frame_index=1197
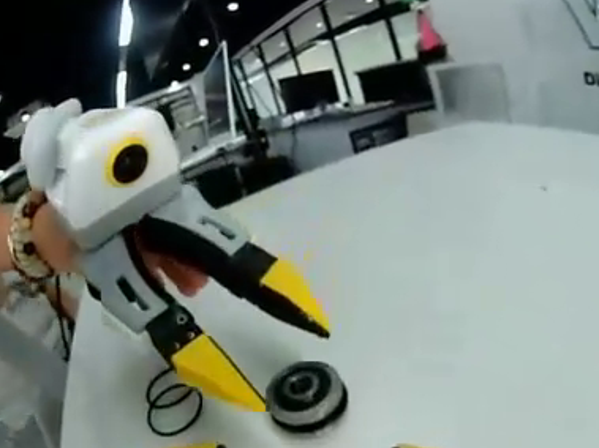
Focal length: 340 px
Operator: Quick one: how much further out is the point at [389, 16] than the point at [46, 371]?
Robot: 2722mm.
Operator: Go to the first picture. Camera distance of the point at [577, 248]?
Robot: 227mm.
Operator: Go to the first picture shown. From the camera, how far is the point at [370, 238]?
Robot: 347mm.
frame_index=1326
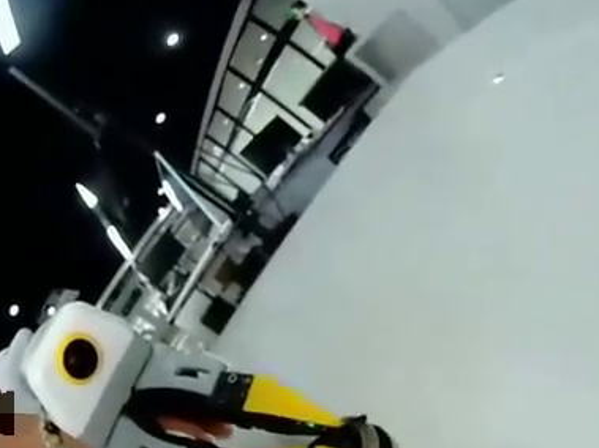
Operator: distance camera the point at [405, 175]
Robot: 358mm.
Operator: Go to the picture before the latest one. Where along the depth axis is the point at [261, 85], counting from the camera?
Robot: 5098mm.
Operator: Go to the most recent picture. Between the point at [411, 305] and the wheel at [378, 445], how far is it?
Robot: 97mm.
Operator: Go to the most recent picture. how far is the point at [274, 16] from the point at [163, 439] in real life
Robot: 3775mm.
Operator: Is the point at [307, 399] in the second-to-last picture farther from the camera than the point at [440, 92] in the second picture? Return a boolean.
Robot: False
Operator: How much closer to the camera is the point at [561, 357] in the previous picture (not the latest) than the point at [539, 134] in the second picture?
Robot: 47mm.
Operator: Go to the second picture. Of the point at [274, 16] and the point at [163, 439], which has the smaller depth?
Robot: The point at [163, 439].
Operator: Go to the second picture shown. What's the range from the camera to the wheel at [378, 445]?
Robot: 106mm.
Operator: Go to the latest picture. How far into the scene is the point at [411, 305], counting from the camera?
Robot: 187mm.
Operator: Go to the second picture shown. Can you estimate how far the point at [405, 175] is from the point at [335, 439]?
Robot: 297mm.
